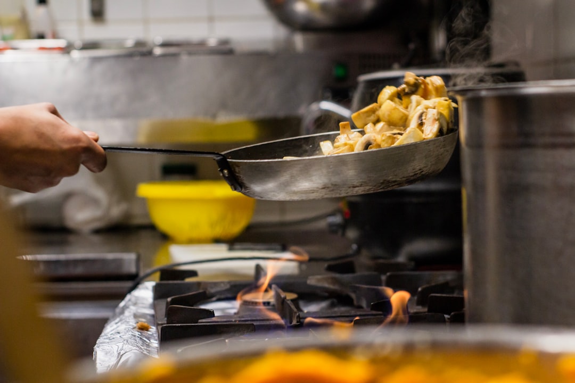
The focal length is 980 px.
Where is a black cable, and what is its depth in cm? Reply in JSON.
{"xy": [221, 259], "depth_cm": 159.1}
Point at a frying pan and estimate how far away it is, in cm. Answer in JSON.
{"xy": [321, 168], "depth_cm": 114.0}
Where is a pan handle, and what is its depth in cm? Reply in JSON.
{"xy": [180, 152], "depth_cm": 113.2}
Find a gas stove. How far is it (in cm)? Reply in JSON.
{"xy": [278, 303], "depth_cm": 131.7}
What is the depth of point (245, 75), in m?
2.076
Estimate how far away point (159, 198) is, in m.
1.968
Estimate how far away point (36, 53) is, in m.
2.095
